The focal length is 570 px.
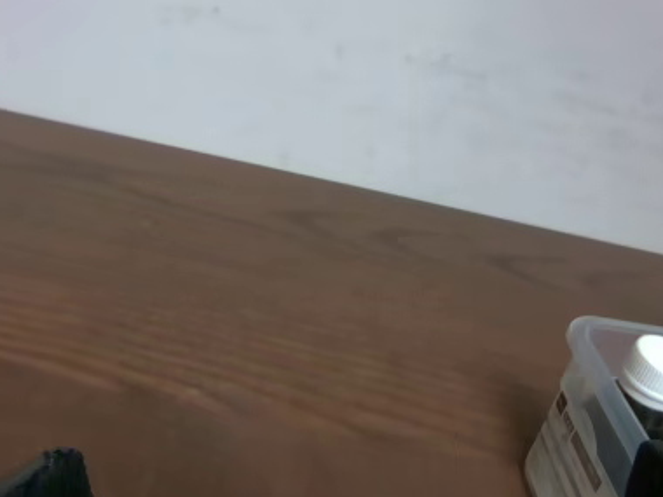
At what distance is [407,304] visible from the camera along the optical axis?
1.464 ft

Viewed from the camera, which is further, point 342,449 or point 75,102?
point 75,102

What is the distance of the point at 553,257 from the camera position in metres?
0.572

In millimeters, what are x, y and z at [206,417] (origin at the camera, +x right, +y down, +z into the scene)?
(-69, 93, 310)

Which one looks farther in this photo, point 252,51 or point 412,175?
point 412,175

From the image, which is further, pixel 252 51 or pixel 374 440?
pixel 252 51

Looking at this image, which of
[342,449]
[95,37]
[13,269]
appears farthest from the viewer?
[95,37]

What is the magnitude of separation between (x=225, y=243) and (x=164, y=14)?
24.2 cm

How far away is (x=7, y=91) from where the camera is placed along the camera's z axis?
60.1 centimetres

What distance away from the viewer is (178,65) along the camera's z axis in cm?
57.3

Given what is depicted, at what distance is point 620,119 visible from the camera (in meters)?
0.562

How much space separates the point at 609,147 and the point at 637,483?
0.560m

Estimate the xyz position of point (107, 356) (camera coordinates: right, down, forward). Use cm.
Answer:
(-13.2, 6.4, 33.5)

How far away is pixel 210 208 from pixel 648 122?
43.8 centimetres

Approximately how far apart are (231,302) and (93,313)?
0.090 metres

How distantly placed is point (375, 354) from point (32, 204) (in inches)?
11.86

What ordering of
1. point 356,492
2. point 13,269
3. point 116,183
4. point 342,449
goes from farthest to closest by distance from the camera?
point 116,183
point 13,269
point 342,449
point 356,492

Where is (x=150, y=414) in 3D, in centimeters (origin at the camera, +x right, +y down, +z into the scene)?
(-9.7, 9.0, 30.4)

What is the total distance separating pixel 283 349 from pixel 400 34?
33.0 cm

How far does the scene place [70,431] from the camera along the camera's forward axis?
0.934 ft

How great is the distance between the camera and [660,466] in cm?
8.3

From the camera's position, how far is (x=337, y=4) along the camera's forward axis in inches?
20.88

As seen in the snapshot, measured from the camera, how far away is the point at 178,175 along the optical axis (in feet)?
1.842
